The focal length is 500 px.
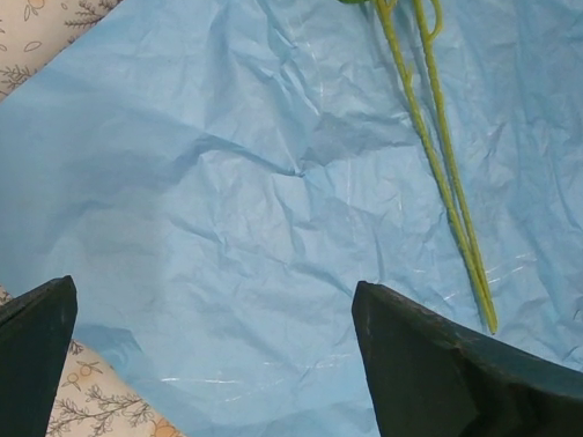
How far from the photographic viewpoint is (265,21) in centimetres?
32.8

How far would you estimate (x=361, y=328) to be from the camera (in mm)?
148

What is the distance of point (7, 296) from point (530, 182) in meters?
0.394

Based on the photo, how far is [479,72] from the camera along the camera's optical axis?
0.411 meters

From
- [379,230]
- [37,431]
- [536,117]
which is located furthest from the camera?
[536,117]

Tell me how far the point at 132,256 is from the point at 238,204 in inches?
3.00

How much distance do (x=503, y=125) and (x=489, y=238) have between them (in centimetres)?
8.9

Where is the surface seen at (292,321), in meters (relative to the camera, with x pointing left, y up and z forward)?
(0.001, -0.070, 0.338)

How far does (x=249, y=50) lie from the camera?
32.5cm

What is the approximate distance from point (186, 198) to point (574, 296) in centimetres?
32.8

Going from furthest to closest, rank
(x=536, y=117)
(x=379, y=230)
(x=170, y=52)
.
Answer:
1. (x=536, y=117)
2. (x=379, y=230)
3. (x=170, y=52)

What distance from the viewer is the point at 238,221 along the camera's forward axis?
0.321 metres

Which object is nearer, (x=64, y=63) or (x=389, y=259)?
(x=64, y=63)

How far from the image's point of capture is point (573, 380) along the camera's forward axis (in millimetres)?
82

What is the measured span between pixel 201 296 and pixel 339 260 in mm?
103

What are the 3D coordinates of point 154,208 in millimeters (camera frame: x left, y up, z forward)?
(84, 6, 293)

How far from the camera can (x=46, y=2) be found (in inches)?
11.79

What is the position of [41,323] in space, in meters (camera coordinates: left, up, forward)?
(0.061, -0.026, 0.113)

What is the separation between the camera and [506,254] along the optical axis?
0.413 metres

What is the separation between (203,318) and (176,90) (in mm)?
146

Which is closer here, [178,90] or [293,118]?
[178,90]

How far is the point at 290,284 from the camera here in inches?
13.33

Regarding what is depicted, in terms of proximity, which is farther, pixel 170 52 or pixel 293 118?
pixel 293 118
